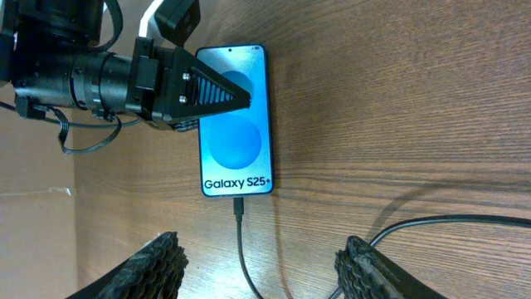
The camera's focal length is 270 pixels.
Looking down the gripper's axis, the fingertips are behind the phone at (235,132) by 19.3 centimetres.
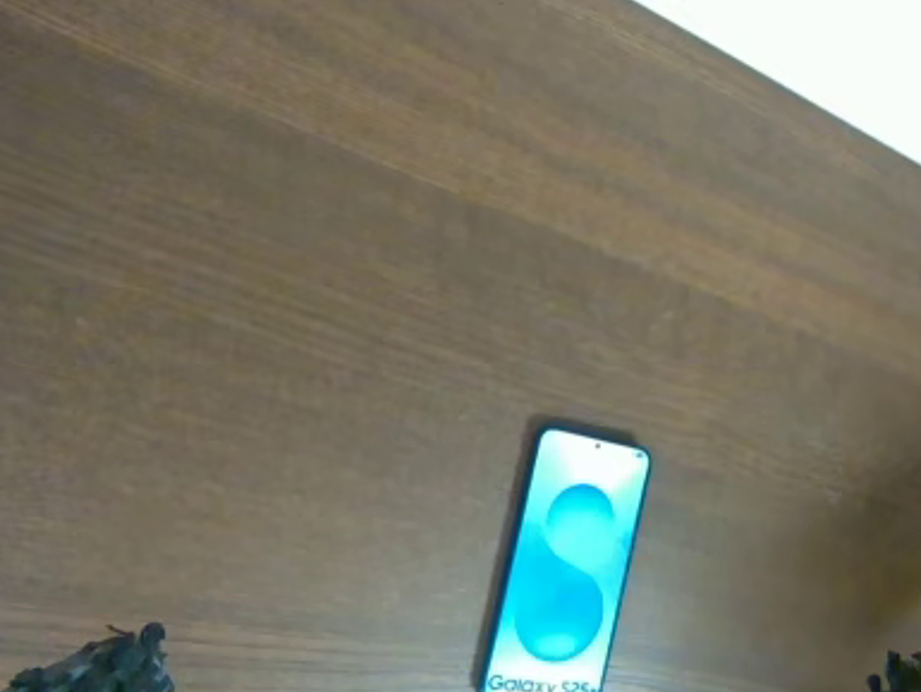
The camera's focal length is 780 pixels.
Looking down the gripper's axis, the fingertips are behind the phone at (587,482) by 31.2 centimetres.
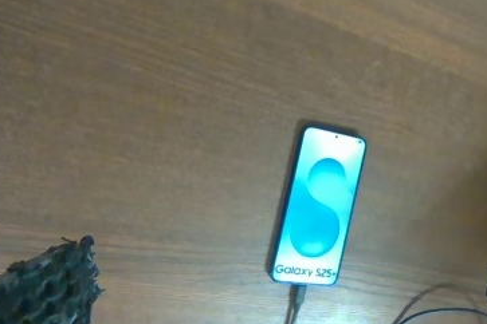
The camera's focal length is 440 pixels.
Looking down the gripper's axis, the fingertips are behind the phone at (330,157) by 31.2 centimetres.
